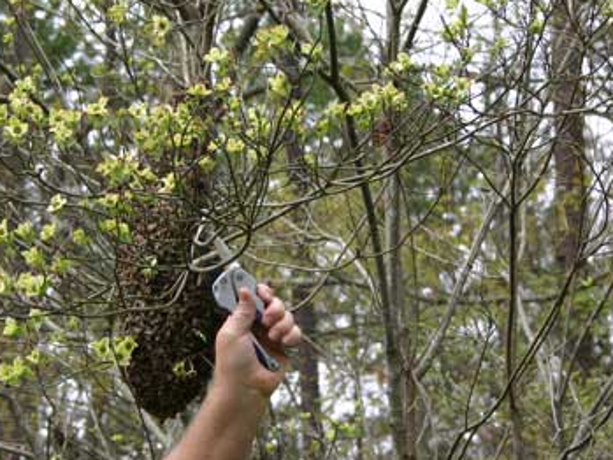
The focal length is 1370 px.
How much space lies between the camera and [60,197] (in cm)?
317

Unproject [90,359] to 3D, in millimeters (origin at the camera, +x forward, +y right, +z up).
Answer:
(3950, -630, -377)

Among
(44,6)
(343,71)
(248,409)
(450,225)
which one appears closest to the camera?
(248,409)

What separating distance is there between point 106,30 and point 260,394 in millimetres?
2076

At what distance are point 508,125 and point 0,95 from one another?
1.46m

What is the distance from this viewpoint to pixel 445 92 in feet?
10.6

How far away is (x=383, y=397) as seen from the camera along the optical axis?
26.9 ft

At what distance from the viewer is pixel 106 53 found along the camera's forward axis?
5214 millimetres

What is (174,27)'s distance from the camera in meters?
3.81

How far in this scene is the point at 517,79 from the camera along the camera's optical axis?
3615 millimetres

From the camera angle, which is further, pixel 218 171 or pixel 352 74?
pixel 352 74

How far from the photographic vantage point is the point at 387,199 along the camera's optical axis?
14.2ft

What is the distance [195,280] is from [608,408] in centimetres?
152

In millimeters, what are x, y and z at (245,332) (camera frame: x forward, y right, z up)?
(3011, -136, -227)

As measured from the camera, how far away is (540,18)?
3812mm

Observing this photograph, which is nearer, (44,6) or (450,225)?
(44,6)

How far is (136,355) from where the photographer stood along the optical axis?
3.13 m

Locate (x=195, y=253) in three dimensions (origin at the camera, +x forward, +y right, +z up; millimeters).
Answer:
(3248, -263, -56)

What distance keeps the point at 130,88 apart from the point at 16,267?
2.57ft

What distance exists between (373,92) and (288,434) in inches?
155

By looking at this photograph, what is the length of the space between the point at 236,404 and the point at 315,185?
2.22 feet

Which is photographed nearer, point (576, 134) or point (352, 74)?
point (576, 134)

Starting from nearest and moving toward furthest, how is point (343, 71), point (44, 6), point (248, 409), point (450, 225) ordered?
point (248, 409) < point (44, 6) < point (343, 71) < point (450, 225)
